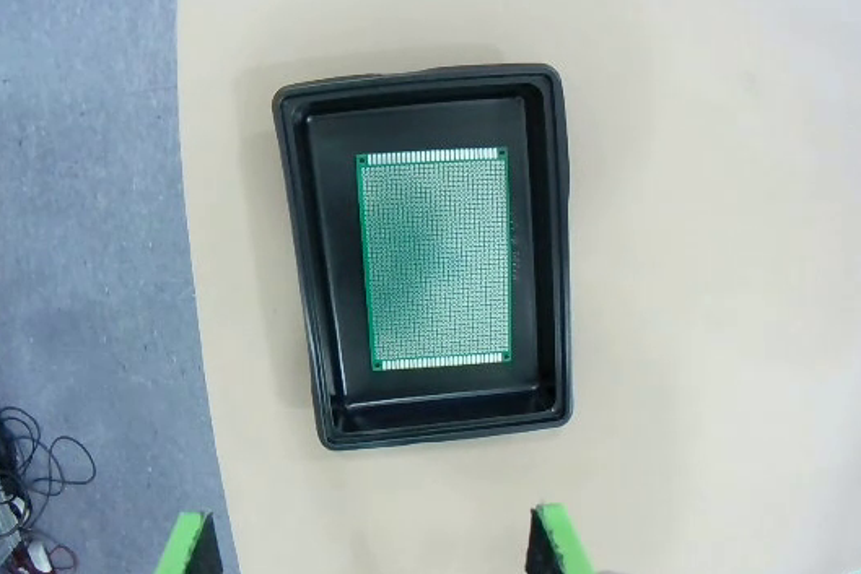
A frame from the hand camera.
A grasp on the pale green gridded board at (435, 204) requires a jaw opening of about 8 centimetres.
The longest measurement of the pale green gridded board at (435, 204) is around 12 centimetres.
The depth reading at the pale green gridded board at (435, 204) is 30 centimetres.
